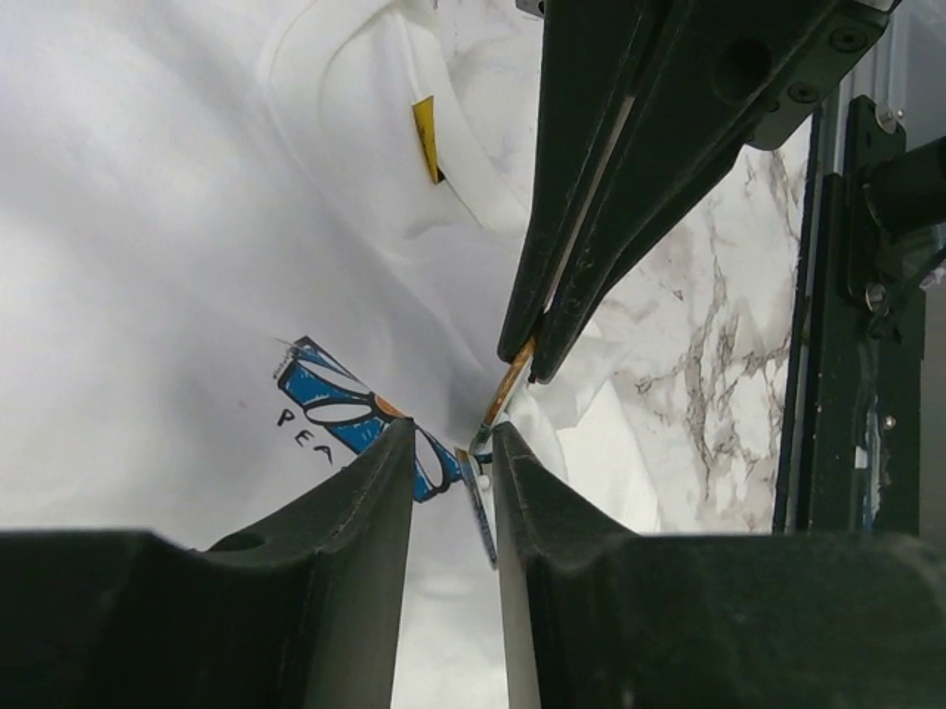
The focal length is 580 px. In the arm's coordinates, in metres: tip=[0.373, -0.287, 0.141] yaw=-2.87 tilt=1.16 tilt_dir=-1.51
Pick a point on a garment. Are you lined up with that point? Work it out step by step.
Garment: at (234, 242)
Going straight down, the gripper lands at: (347, 462)
Offset right in the image ≈ -0.055 m
Offset up in the image ≈ 0.091 m
Image right, in the arm's axes = (cos(yaw), sin(yaw)) = (cos(-2.87), sin(-2.87)) = (-0.963, -0.268)
Image up, in the arm's axes = (-sin(yaw), cos(yaw)) = (0.268, -0.963)
Move = offset right * image right + offset up * image up = -0.055 * (-0.963, -0.268) + 0.091 * (0.268, -0.963) = (0.077, -0.073) m
Goal = tip + move = (0.373, -0.287) + (0.077, -0.073) = (0.450, -0.360) m
Length of the move = sqrt(0.077^2 + (-0.073)^2) = 0.106 m
Lined up (within 0.02 m)? 0.106 >= 0.02, so no
